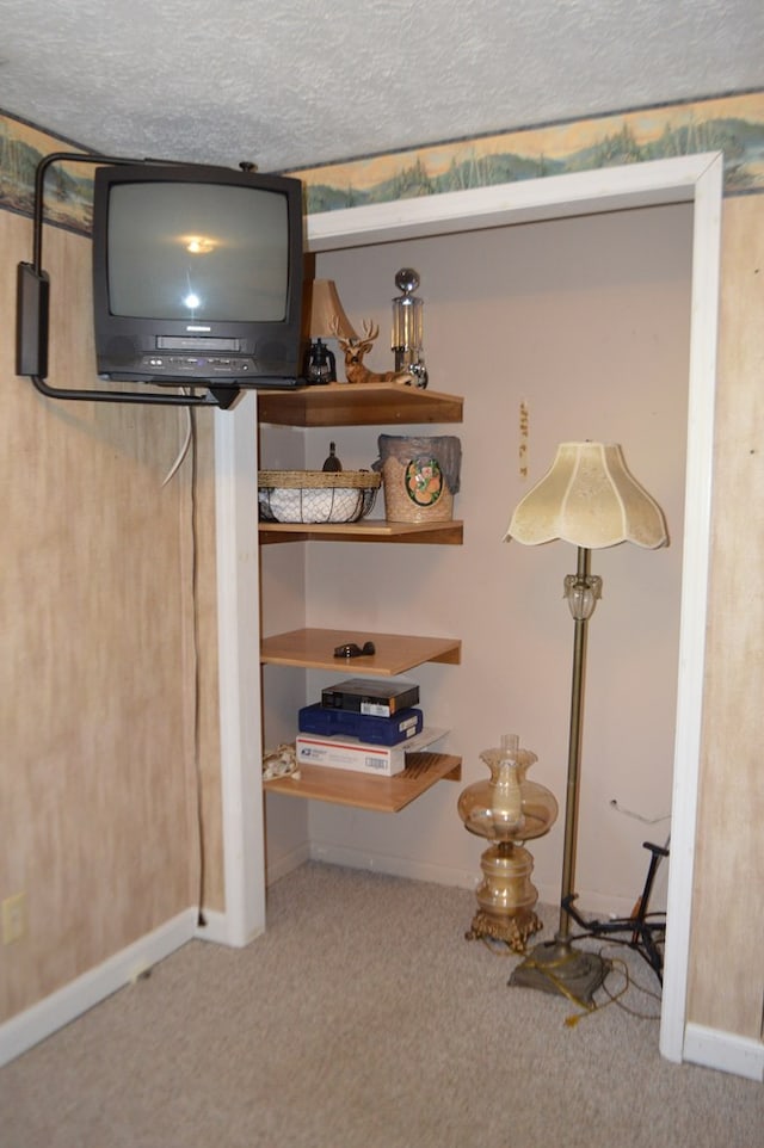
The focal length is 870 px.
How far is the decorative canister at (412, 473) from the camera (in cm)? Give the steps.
Edges: (417, 435), (417, 523)
Actual span ≈ 27.1 cm
Span in the image = 523 − 435 = 88 px
Distance from the camera = focal length × actual span / span in the image = 870 × 27.1 / 88 = 267.9 cm
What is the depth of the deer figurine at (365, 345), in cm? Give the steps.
Edges: (345, 377), (414, 377)
Actual span ≈ 20.9 cm
Span in the image = 414 − 345 = 69 px
Distance from the camera = focal length × actual span / span in the image = 870 × 20.9 / 69 = 263.5 cm
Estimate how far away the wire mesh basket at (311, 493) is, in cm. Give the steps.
Edges: (257, 496), (377, 495)
Actual span ≈ 35.5 cm
Span in the image = √((377 − 257)² + (496 − 495)²) = 120 px
Distance from the camera = focal length × actual span / span in the image = 870 × 35.5 / 120 = 257.4 cm
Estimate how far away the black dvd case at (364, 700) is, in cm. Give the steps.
Edges: (320, 693), (419, 700)
Actual span ≈ 32.3 cm
Span in the image = √((419 − 320)² + (700 − 693)²) = 99 px
Distance from the camera = focal length × actual span / span in the image = 870 × 32.3 / 99 = 283.8 cm
